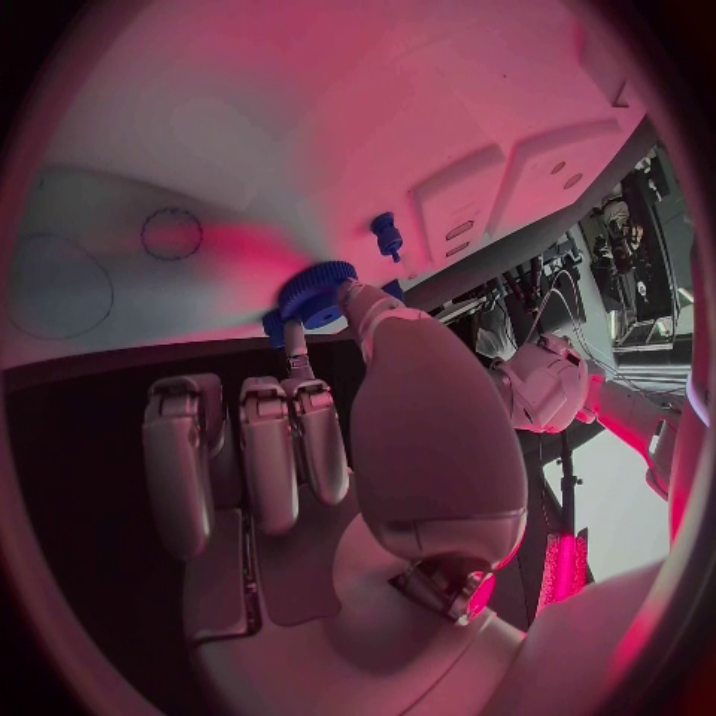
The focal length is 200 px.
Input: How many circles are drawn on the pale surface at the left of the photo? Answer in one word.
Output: Two
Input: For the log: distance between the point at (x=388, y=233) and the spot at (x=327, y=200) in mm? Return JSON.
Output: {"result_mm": 39}
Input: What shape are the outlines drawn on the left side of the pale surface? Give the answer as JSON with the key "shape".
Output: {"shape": "circle"}
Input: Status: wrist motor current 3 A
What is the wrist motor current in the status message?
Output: The wrist motor current is 3 A.
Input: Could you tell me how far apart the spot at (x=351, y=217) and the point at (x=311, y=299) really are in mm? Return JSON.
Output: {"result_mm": 54}
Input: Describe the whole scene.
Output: A grey robot hand is holding a ridged blue part against a pale surface lit with pinkish-red light. Another blue part lies on the surface nearby, and circles are drawn on it. Cables, dark equipment and a bright floor can be seen in the background on the right.
